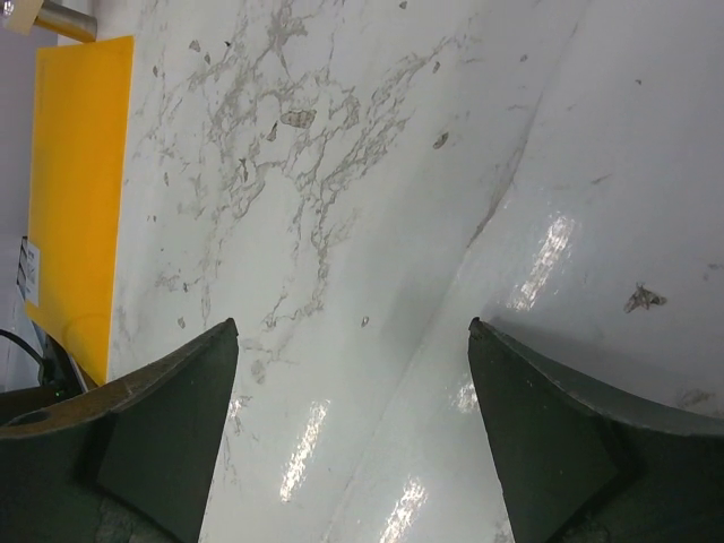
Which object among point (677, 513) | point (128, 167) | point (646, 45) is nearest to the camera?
point (677, 513)

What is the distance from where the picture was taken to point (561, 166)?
134 millimetres

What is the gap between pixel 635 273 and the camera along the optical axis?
121 millimetres

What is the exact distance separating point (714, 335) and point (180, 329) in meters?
0.290

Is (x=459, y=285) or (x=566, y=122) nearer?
(x=566, y=122)

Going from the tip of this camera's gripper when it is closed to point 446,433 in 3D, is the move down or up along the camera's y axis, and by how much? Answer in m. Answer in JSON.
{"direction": "down", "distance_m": 0.038}

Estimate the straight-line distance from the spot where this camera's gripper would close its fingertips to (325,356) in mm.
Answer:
61

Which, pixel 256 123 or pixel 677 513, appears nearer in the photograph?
pixel 677 513

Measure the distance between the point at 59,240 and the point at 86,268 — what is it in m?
0.078

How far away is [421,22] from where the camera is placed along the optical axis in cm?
16.8

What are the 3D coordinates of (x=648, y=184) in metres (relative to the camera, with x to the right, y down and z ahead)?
(0.078, -0.024, 0.118)

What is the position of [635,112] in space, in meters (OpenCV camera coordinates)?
(0.076, -0.044, 0.121)

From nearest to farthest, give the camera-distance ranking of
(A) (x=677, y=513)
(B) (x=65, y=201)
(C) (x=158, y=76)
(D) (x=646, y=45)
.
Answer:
1. (A) (x=677, y=513)
2. (D) (x=646, y=45)
3. (C) (x=158, y=76)
4. (B) (x=65, y=201)

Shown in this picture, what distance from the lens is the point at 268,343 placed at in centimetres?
23.5

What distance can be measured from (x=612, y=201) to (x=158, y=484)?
13.4cm

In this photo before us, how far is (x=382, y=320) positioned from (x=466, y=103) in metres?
0.088

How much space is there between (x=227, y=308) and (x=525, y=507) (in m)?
0.201

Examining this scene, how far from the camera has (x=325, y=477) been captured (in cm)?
20.6

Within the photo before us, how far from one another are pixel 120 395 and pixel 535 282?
11.8cm

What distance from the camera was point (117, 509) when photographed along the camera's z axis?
75 mm

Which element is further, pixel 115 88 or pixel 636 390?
pixel 115 88

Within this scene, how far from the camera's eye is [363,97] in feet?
0.618

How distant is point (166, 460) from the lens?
0.309 feet

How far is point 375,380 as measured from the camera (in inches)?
7.29

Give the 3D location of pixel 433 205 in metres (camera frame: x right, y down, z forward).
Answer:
(0.028, -0.025, 0.165)

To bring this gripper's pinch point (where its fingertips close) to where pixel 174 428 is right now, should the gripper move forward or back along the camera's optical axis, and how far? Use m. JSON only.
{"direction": "back", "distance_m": 0.050}

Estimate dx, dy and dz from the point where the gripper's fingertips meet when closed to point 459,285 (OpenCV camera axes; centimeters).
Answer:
(3.8, -1.6, 0.9)
